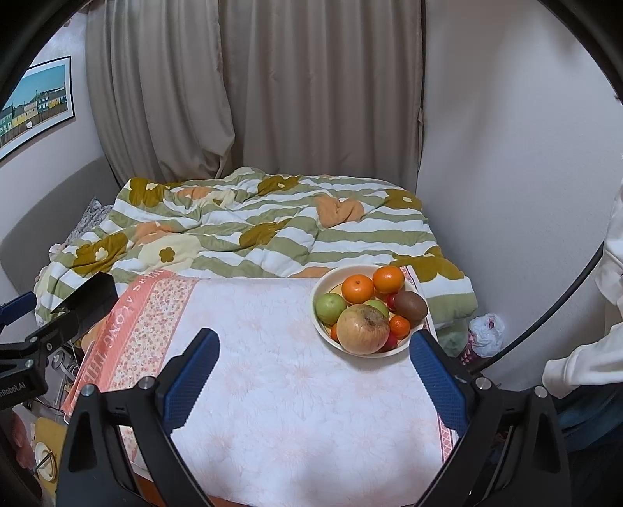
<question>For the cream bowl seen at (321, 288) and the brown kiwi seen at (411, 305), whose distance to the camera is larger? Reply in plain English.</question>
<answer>The cream bowl is more distant.</answer>
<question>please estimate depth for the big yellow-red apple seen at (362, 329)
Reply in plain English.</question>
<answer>Close to 29.4 centimetres.</answer>
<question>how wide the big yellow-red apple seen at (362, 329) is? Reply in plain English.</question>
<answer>It's about 6.9 centimetres across.</answer>
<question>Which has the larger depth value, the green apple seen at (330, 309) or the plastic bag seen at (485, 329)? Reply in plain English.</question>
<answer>Looks like the plastic bag.</answer>
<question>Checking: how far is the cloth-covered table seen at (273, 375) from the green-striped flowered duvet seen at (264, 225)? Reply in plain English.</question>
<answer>The distance is about 69.0 centimetres.</answer>
